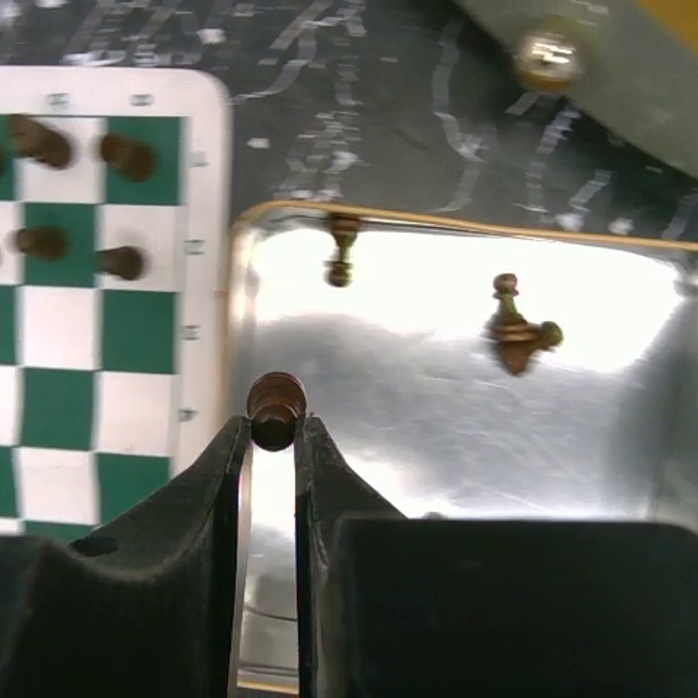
Input: Is the dark chessman small enough across to fit a 4 cm opening? (yes/no)
Output: Yes.
Input: Which is closest to the camera between the tan tin tray and the dark chessman?
Output: The dark chessman.
Input: So how far is the dark chessman at column 277, row 396 from the tan tin tray at column 503, row 233? Measure in cm.
Output: 13.9 cm.
